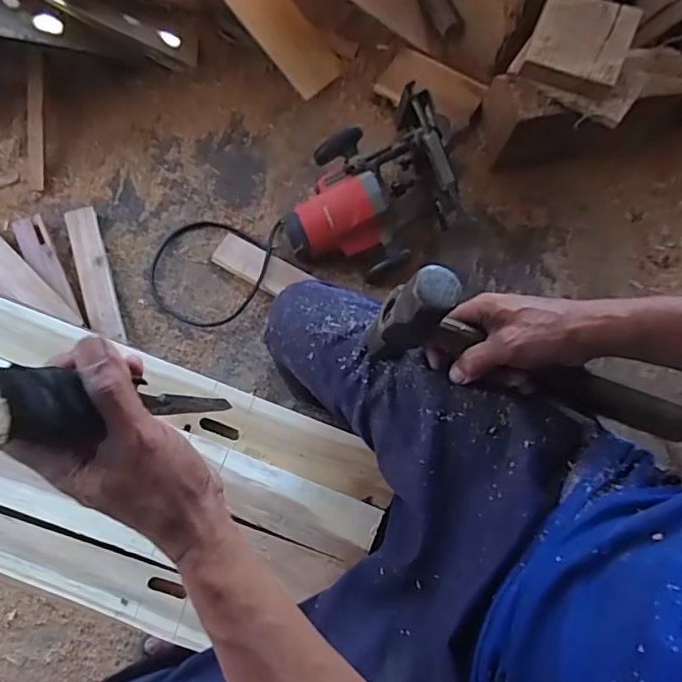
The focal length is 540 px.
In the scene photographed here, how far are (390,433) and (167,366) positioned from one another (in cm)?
23.4

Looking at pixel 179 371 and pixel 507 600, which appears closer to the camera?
pixel 507 600

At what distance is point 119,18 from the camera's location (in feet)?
3.883

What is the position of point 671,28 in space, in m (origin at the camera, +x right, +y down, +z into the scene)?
(0.646, -0.610, 1.367)

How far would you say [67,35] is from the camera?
3.690 ft

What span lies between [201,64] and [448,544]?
121.1 centimetres

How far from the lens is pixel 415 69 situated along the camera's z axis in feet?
4.528

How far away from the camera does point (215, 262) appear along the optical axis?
114.1cm

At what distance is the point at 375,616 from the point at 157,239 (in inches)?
37.21

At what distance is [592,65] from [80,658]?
4.610 feet

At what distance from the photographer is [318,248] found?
111.5cm

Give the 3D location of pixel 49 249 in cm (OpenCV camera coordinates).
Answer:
(-62.0, -18.5, 109.6)

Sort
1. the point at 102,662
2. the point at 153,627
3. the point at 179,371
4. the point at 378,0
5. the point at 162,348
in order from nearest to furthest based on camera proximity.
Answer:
the point at 153,627, the point at 179,371, the point at 102,662, the point at 162,348, the point at 378,0

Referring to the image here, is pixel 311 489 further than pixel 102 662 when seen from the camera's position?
No

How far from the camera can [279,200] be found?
1234 millimetres

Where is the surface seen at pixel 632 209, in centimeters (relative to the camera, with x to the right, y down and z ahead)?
(60.3, -25.8, 135.9)

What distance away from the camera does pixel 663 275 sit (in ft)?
4.219

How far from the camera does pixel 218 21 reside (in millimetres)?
1296

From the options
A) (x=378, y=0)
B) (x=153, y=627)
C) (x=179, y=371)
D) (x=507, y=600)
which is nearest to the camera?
(x=507, y=600)

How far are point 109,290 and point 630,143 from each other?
1.159 metres

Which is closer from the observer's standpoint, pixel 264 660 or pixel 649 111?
pixel 264 660

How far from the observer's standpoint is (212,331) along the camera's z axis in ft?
3.604

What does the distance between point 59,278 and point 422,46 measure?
3.133ft
